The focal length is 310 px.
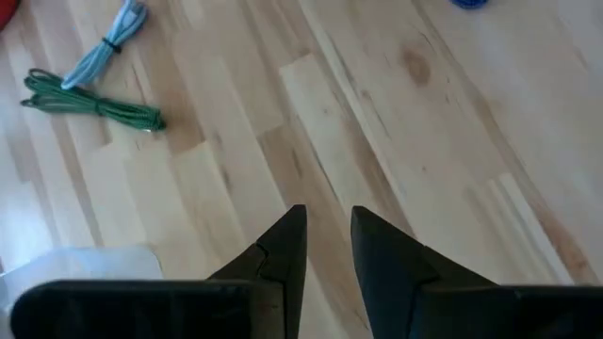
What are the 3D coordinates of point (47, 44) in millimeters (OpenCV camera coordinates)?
(-286, -143, 338)

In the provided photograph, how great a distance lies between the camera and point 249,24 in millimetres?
298

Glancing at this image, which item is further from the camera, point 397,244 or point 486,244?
point 486,244

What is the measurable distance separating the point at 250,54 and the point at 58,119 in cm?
22.0

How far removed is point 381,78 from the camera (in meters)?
0.270

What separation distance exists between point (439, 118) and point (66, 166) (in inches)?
14.50

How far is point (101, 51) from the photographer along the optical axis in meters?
0.308

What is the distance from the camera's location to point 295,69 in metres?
0.285

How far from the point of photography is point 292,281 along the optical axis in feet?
0.228

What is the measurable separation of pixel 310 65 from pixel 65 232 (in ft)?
0.967

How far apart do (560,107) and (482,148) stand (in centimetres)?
6.8

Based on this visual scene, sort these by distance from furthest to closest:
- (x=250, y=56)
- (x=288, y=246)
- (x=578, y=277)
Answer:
(x=250, y=56) → (x=578, y=277) → (x=288, y=246)

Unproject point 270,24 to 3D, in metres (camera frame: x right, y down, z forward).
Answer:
(-0.032, -0.143, 0.295)

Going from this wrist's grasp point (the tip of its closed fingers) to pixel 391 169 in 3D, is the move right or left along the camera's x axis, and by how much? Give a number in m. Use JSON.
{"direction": "right", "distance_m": 0.064}

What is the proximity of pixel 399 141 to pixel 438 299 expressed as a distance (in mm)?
223

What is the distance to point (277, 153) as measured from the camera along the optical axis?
278 mm

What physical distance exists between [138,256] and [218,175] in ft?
0.360

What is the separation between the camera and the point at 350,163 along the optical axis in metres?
0.266

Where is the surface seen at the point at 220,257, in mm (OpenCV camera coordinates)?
(-75, 77, 275)

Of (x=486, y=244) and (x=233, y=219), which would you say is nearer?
(x=486, y=244)

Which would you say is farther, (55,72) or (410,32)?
(55,72)

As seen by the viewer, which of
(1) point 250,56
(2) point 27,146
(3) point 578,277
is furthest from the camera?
(2) point 27,146

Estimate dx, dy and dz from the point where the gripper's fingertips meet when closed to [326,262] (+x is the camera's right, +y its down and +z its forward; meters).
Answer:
(0.009, 0.057, 0.150)

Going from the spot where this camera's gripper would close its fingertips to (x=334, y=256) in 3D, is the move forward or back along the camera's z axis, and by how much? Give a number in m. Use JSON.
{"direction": "forward", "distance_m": 0.149}

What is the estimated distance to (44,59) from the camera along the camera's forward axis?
0.336 metres

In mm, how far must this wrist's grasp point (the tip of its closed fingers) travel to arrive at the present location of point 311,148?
169

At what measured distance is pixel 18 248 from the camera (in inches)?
12.30
